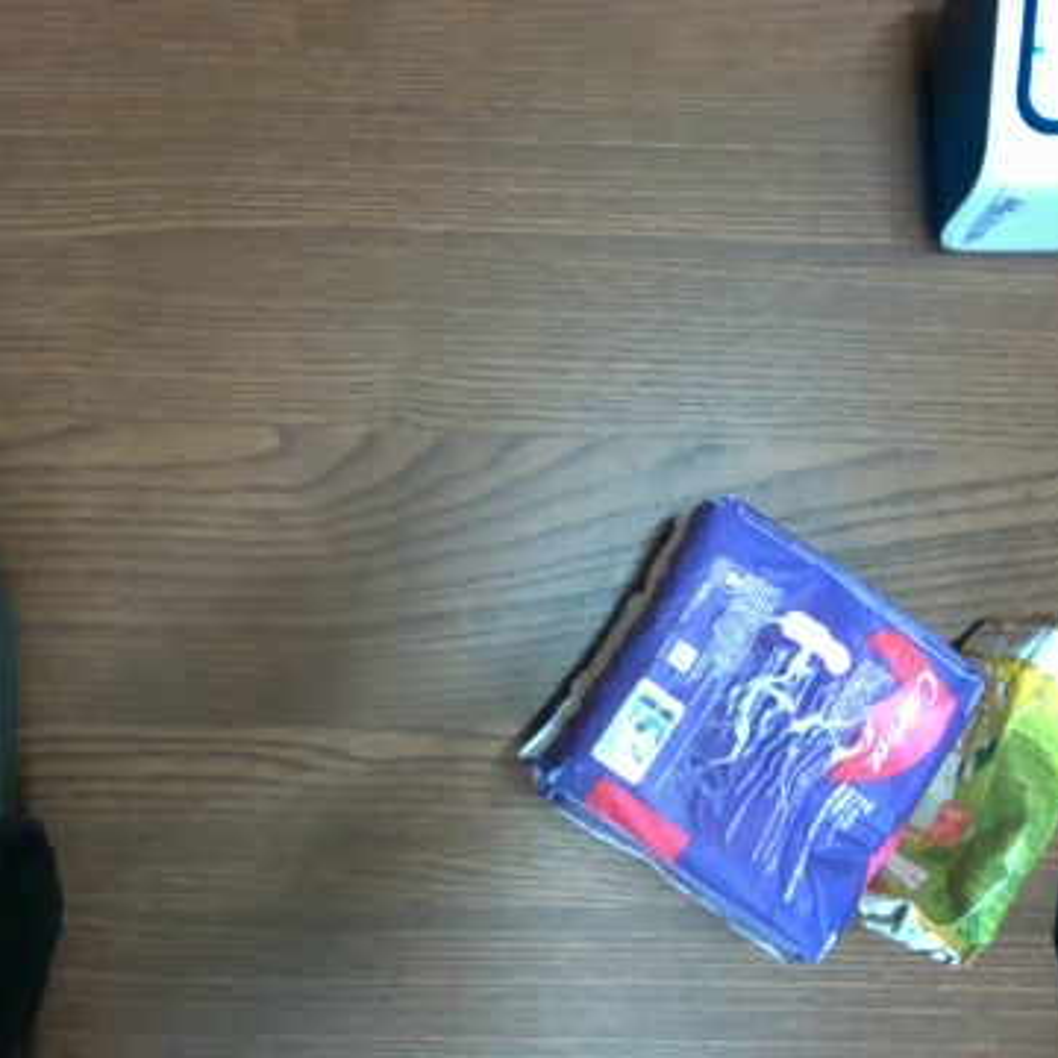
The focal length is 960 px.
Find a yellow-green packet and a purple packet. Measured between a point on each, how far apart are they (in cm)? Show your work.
Yellow-green packet: pixel (1018, 765), depth ≈ 35.4 cm
Purple packet: pixel (750, 733), depth ≈ 34.1 cm
Offset in the image plane ≈ 10.4 cm
Depth offset = 35.4 − 34.1 = 1.3 cm
Distance = √(offset in the image plane² + depth offset²) = √(10.4² + 1.3²) = 10.5 cm
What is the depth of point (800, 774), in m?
0.339
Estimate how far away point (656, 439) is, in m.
0.412
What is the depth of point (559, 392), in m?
0.412
